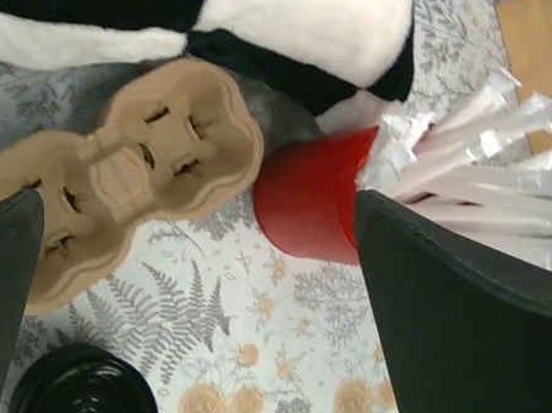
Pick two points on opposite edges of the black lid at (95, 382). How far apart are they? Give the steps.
Actual size: about 8.3 cm
Edge pixels: (19, 382), (146, 382)
Apparent size = 146 - 19 = 127 px
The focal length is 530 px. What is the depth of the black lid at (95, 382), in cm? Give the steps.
Distance from the camera = focal length * actual size / apparent size = 530 * 8.3 / 127 = 34.6 cm
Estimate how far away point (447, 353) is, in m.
0.093
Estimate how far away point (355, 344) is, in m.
0.491
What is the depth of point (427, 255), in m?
0.101
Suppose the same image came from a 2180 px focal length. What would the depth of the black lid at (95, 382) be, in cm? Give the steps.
Distance from the camera = focal length * actual size / apparent size = 2180 * 8.3 / 127 = 142.5 cm
